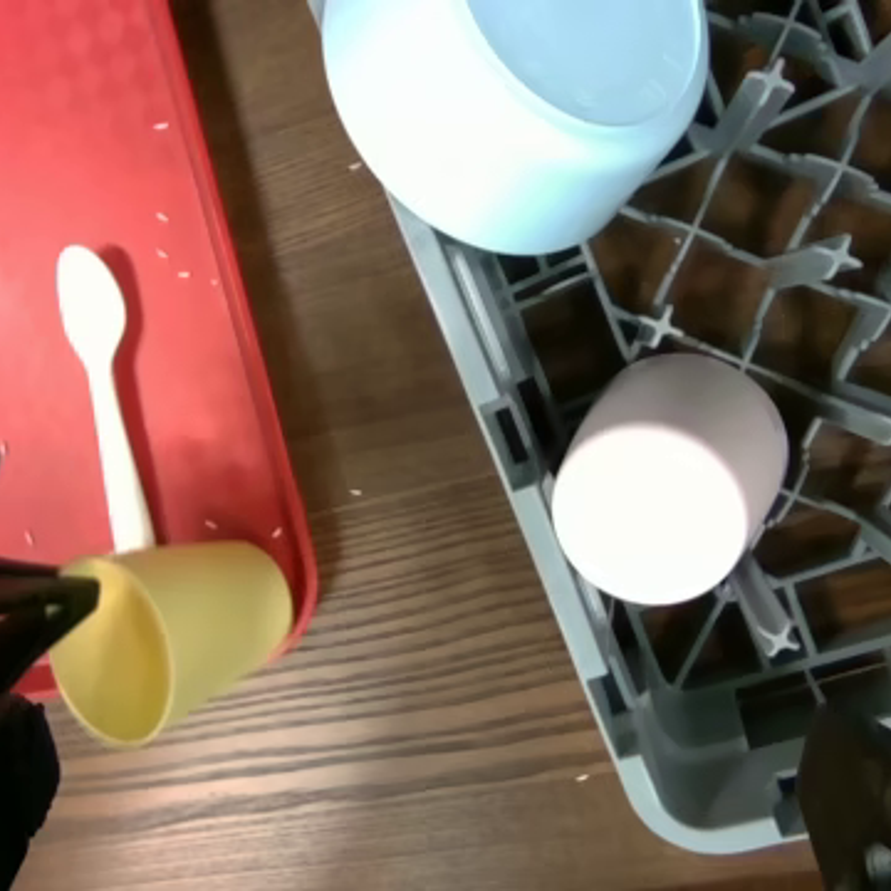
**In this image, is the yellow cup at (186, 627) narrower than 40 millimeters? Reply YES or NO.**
NO

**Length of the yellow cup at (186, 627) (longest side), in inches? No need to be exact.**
about 4 inches

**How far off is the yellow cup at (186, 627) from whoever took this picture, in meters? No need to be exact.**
about 0.30 meters

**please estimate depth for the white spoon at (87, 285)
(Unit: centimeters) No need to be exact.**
about 37 centimeters

